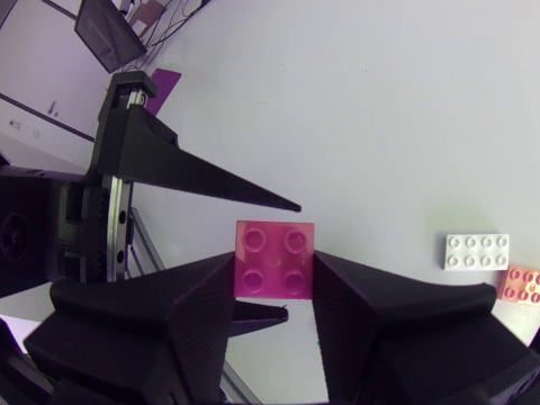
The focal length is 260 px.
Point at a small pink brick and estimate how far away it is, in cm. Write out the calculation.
Pixel: (275, 259)
Edges: (273, 299), (275, 222)
Span in pixels = √((275 - 273)² + (299 - 222)²) = 77 px
Real span ≈ 3.1 cm
Distance from the camera = focal length × real span / span in pixels = 260 × 3.1 / 77 = 10.5 cm
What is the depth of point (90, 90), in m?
1.925
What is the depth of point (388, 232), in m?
0.230
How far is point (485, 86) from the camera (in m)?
0.202
